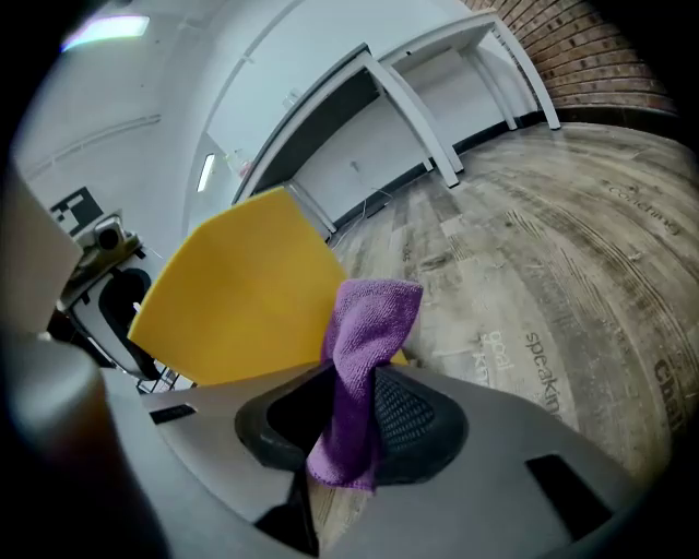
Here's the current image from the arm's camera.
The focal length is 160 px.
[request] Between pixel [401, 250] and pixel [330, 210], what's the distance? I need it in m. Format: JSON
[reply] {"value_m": 1.345}
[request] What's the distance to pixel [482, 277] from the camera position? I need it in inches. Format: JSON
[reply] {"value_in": 10.3}
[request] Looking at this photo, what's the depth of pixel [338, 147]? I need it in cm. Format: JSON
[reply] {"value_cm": 120.4}
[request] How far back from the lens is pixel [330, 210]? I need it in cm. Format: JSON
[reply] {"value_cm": 164.2}
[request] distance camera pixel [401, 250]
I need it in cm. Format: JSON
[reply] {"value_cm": 53.1}
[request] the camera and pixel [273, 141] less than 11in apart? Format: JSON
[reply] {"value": false}
